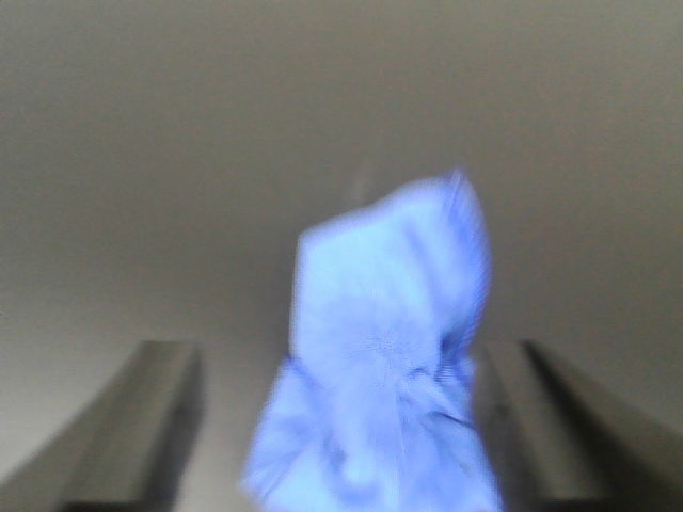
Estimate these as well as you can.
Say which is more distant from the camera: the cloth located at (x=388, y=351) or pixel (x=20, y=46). pixel (x=20, y=46)
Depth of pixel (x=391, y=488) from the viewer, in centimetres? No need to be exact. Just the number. 26
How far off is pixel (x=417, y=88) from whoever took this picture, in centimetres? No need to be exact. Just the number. 35
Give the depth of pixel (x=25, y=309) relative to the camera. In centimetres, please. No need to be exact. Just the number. 29
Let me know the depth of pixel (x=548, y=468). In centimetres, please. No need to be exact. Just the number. 8
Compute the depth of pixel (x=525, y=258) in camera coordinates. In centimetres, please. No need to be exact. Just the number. 32
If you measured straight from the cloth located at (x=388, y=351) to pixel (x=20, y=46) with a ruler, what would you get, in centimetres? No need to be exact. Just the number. 31
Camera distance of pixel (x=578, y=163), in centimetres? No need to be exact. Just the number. 34
